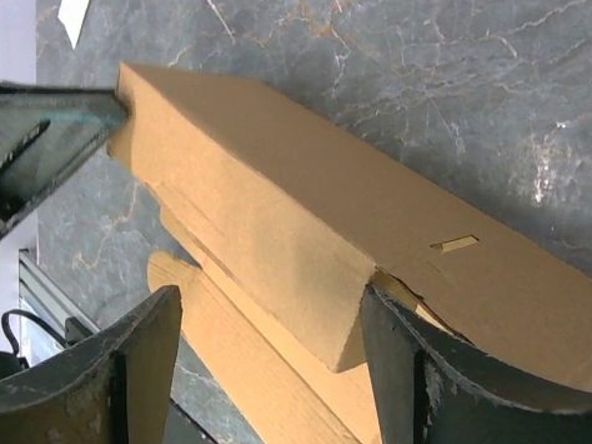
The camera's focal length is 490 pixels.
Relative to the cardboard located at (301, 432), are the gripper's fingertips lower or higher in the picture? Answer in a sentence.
In the picture, the gripper's fingertips appear higher than the cardboard located at (301, 432).
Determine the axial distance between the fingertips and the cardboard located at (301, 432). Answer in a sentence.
The fingertips would come level with the cardboard located at (301, 432) after a forward move of 19 mm.
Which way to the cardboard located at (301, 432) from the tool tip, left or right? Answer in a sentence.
Aligning the TCP with the cardboard located at (301, 432) requires a shift to the right.
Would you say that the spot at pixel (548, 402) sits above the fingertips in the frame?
No.
